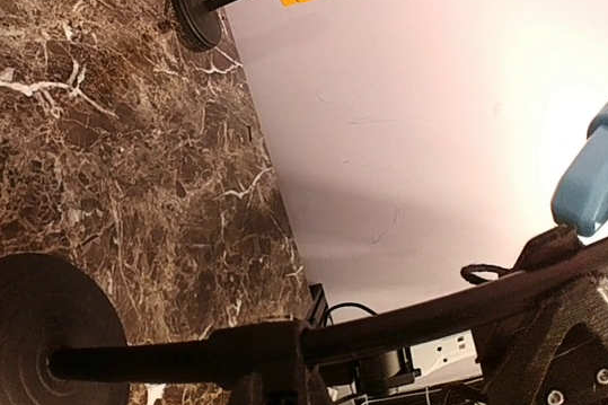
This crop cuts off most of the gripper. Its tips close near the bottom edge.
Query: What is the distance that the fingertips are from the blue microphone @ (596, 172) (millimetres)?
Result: Roughly 113 millimetres.
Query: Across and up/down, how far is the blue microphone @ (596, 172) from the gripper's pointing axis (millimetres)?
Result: 97 millimetres to the right, 54 millimetres up.
